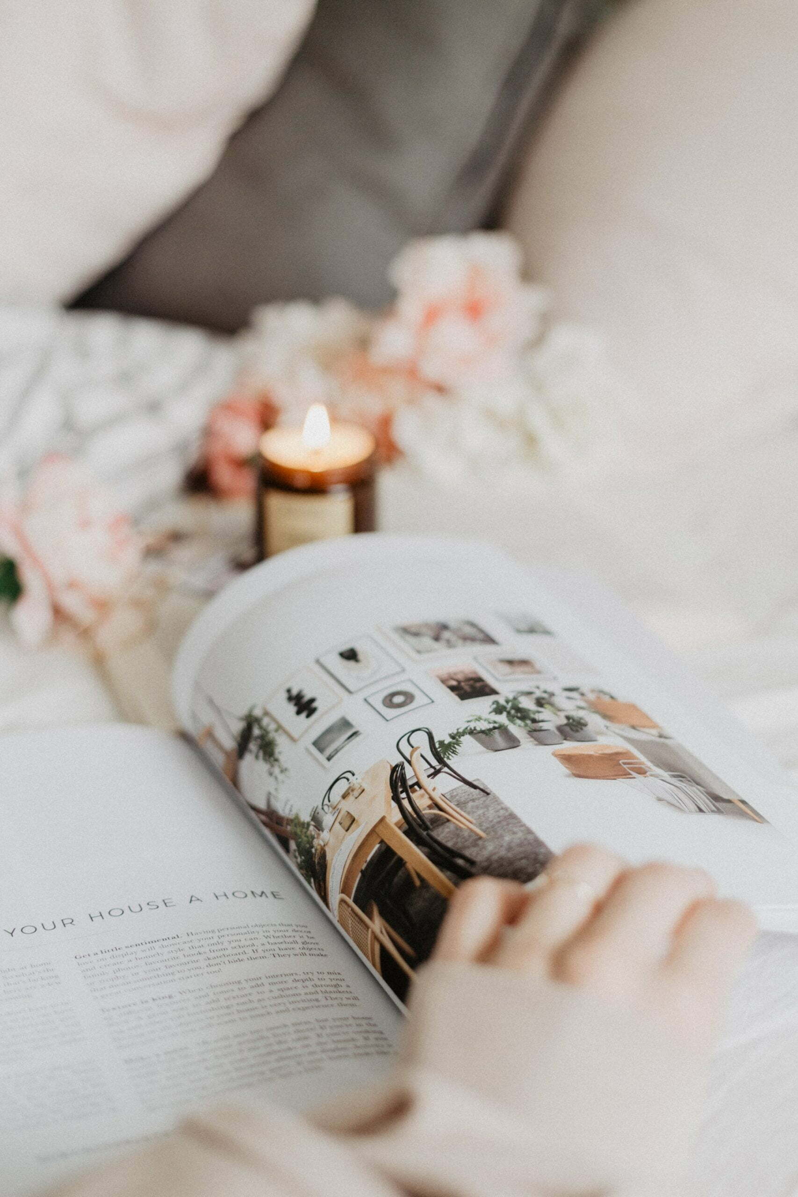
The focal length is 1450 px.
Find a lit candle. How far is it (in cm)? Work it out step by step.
Location: (313, 482)
Edges: (269, 556), (351, 424)
Span in pixels = sqrt((351 - 269)^2 + (556 - 424)^2) = 155 px
Physical span: about 8.3 cm
Depth = focal length * physical span / span in pixels = 1450 * 8.3 / 155 = 77.6 cm
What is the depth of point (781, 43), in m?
0.898
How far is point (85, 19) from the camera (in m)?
0.932
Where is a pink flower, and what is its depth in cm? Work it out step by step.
Location: (458, 309)
Edges: (378, 364), (521, 263)
Span in pixels = sqrt((521 - 378)^2 + (364 - 263)^2) = 175 px
Physical span: about 11.5 cm
Depth = focal length * physical span / span in pixels = 1450 * 11.5 / 175 = 95.3 cm
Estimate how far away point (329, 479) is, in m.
0.763
